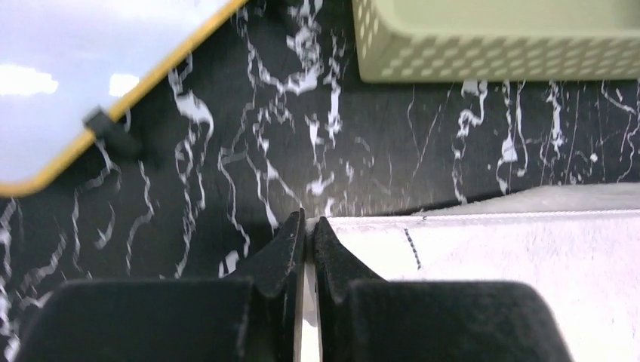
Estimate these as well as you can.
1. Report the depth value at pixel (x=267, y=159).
approximately 9.1 inches
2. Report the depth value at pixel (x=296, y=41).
approximately 9.6 inches
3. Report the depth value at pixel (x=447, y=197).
approximately 9.8 inches
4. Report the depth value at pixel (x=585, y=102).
approximately 10.9 inches
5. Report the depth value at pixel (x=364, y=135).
approximately 9.6 inches
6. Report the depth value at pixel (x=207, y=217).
approximately 8.7 inches
